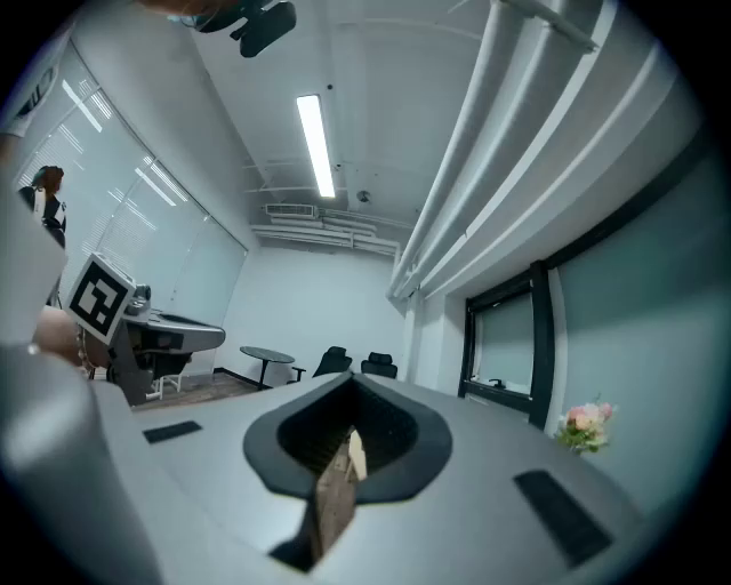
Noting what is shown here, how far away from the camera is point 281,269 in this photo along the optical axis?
122.15 inches

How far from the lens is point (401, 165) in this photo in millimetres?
1860

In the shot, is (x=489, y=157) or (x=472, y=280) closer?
(x=489, y=157)

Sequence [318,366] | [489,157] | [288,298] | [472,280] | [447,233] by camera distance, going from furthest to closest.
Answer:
1. [288,298]
2. [318,366]
3. [472,280]
4. [447,233]
5. [489,157]

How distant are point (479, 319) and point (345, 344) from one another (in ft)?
6.257

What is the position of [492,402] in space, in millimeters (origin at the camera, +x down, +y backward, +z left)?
(888, -1031, -1072)

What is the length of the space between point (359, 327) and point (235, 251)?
264.6 centimetres

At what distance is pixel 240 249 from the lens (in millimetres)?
2880

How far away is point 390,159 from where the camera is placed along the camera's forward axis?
1819 millimetres

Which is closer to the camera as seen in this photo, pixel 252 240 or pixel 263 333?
pixel 263 333

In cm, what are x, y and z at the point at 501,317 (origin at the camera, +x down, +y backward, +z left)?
(22.2, -124.9, -125.4)

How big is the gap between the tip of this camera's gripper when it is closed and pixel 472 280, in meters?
1.568

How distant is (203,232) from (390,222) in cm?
294.3

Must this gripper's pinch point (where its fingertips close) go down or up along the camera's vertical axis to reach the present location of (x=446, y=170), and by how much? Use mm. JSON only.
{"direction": "up", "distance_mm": 653}

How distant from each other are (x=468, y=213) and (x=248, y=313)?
3433 millimetres

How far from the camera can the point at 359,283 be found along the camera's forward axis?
9.760 feet

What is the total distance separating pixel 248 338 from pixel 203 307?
3.030 ft

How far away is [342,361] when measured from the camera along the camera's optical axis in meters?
2.437

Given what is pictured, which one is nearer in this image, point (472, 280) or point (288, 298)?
point (472, 280)

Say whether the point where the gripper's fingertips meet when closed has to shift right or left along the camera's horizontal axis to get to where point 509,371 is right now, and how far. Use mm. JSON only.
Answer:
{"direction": "right", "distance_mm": 1181}

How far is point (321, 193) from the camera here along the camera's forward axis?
78.31 inches

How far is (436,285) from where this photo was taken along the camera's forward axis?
207.6 cm

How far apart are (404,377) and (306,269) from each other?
7.949ft

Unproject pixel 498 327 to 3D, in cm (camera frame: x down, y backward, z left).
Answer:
(31.6, -126.9, -124.0)

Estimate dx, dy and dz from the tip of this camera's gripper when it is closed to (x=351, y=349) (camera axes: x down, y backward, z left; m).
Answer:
(0.851, -2.533, 0.110)

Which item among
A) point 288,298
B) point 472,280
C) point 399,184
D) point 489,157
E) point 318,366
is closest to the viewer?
point 489,157

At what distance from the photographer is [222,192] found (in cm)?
205.7
